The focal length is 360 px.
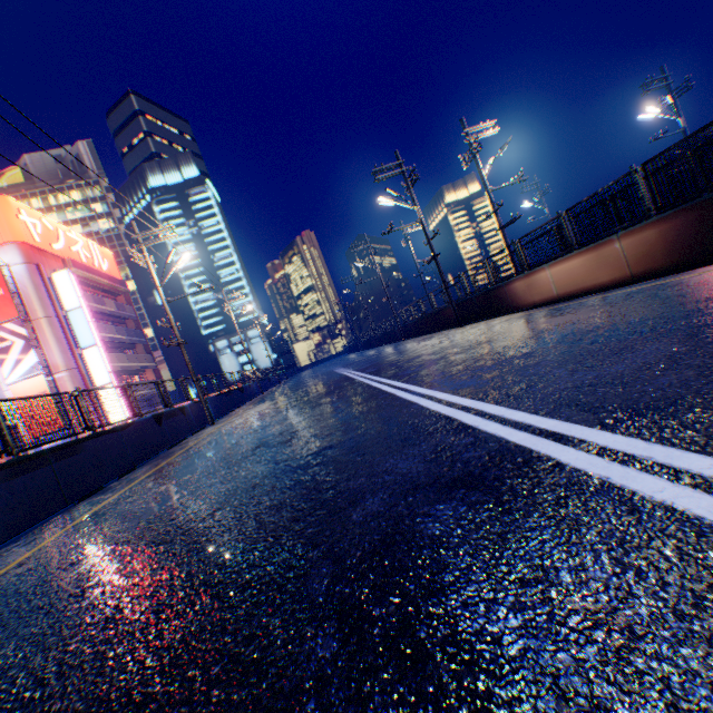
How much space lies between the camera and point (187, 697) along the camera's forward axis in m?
1.37

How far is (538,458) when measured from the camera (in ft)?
7.10

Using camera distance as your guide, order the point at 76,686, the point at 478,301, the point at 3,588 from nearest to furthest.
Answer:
the point at 76,686 → the point at 3,588 → the point at 478,301

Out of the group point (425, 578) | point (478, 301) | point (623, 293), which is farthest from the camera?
point (478, 301)

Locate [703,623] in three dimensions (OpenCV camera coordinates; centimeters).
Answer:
(93, 72, 96)

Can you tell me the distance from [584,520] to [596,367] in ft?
8.24

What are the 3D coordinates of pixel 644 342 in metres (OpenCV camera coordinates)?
(3.00, -0.14, 3.71)

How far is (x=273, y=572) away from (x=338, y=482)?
1070 millimetres

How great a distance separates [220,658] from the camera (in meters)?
1.51

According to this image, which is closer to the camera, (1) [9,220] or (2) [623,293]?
(2) [623,293]

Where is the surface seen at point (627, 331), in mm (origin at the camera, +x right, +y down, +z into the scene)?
(3383, -313, 4445)

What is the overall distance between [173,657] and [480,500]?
1656 mm

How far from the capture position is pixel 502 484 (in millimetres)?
2031

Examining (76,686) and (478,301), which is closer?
(76,686)

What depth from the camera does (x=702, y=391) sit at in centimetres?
222

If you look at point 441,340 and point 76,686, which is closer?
point 76,686

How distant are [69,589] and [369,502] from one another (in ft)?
8.74

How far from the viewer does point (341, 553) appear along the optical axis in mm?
1956

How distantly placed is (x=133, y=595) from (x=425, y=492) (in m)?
2.08

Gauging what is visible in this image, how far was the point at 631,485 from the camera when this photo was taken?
5.29 ft

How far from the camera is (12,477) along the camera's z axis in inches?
260

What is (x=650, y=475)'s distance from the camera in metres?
1.63

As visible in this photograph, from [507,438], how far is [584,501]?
101 cm
